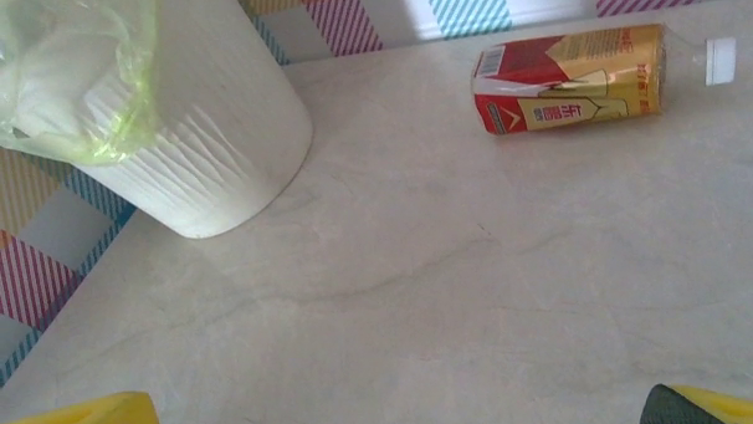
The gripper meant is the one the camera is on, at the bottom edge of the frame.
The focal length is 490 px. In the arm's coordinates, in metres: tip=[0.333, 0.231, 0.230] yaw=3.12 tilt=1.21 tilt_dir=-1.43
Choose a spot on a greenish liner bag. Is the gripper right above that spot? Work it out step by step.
Greenish liner bag: pixel (87, 42)
Going straight down, the gripper lands: below the picture
Offset right in the picture ≈ -0.236 m
Offset up in the picture ≈ 0.301 m
Picture right, in the arm's axes = (cos(yaw), sin(yaw)) = (cos(3.12), sin(3.12)) = (-1.000, 0.022)
Picture up, in the arm's axes = (-sin(yaw), cos(yaw)) = (-0.022, -1.000)
Move = offset right · picture right + offset up · picture up = -0.236 · (-1.000, 0.022) + 0.301 · (-0.022, -1.000) = (0.229, -0.306) m
New position = tip + move = (0.333, 0.231) + (0.229, -0.306) = (0.562, -0.075) m
Length of the move = √(0.229² + (-0.306)²) = 0.382 m
Lined up (within 0.02 m)? 0.382 ≥ 0.02, so no
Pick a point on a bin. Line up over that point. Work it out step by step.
Bin: pixel (188, 118)
Going straight down, the gripper lands: below the picture
Offset right in the picture ≈ -0.237 m
Offset up in the picture ≈ 0.328 m
Picture right, in the arm's axes = (cos(yaw), sin(yaw)) = (cos(3.12), sin(3.12)) = (-1.000, 0.022)
Picture up, in the arm's axes = (-sin(yaw), cos(yaw)) = (-0.022, -1.000)
Move = offset right · picture right + offset up · picture up = -0.237 · (-1.000, 0.022) + 0.328 · (-0.022, -1.000) = (0.230, -0.333) m
New position = tip + move = (0.333, 0.231) + (0.230, -0.333) = (0.563, -0.102) m
Length of the move = √(0.230² + (-0.333)²) = 0.405 m
Lined up before moving (within 0.02 m)? 0.405 ≥ 0.02, so no
